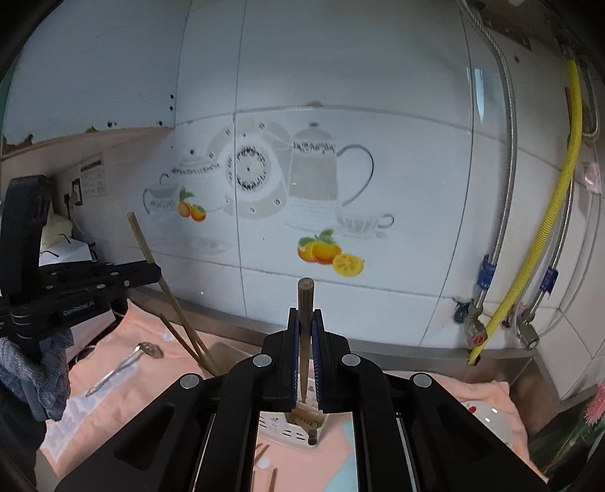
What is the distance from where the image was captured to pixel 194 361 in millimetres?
439

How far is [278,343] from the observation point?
3.52 inches

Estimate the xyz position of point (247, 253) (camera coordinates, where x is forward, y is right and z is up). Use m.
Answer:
(0.371, -0.089, 0.007)

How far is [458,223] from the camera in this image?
0.868 feet

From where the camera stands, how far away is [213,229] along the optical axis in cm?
37.0

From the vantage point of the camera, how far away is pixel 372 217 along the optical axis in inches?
11.69

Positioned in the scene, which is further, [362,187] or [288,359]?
[362,187]

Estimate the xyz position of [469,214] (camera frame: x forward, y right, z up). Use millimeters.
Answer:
(254, 229, 59)

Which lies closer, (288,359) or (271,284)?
(288,359)

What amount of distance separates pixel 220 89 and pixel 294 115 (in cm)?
13.0

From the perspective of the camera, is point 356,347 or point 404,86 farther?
point 356,347

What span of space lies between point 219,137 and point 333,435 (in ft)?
1.698

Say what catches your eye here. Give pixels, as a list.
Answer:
- dark brown wooden chopstick [304, 303]

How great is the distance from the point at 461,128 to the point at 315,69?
0.204 meters

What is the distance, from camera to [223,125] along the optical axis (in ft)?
0.954

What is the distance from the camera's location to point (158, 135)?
0.319 m

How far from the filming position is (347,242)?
32.1 cm

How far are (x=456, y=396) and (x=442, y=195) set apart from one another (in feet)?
1.222
